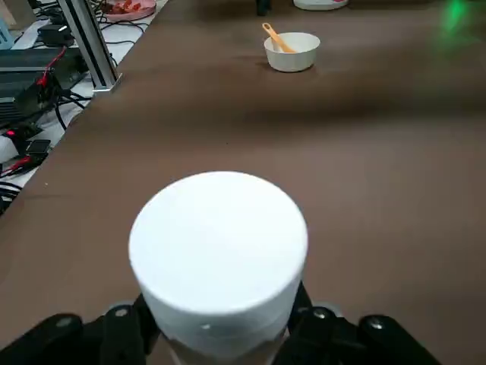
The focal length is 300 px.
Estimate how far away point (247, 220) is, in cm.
9.8
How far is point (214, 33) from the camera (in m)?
0.837
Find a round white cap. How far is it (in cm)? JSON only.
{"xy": [218, 241], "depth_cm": 9.2}
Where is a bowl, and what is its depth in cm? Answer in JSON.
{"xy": [304, 43], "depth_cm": 65.5}
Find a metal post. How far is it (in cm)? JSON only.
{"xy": [78, 11], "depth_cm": 53.4}
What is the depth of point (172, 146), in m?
0.474
